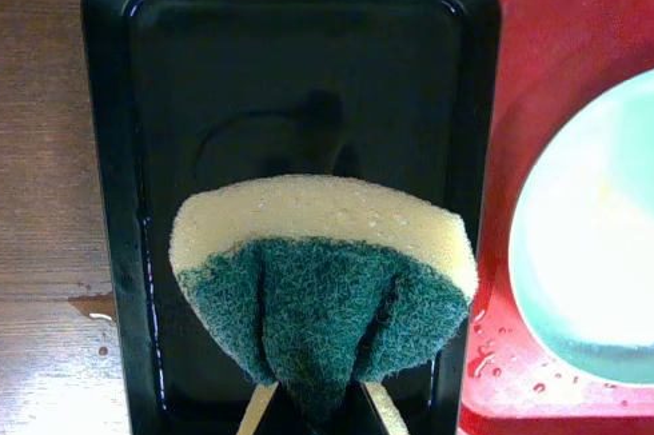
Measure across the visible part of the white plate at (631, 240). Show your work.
Physical size ≈ 18.3 cm
Opposite edges: (629, 80), (629, 383)
Apparent size = 383 - 80 = 303 px
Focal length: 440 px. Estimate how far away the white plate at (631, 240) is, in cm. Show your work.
Depth = focal length × physical size / apparent size = 440 × 18.3 / 303 = 26.6 cm
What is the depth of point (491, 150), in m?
0.25
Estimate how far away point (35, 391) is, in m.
0.28
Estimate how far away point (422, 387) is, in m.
0.28
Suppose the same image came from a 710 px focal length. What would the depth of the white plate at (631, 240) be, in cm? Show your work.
Depth = focal length × physical size / apparent size = 710 × 18.3 / 303 = 42.9 cm
